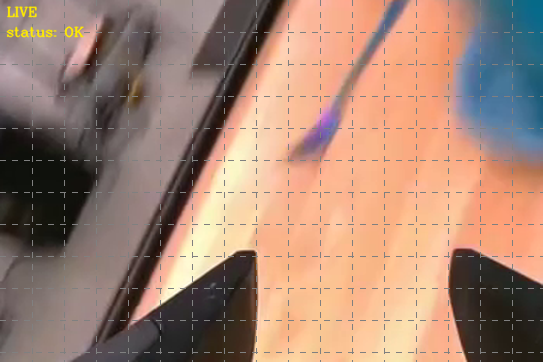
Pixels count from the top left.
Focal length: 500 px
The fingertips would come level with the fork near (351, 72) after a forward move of 38.9 centimetres.
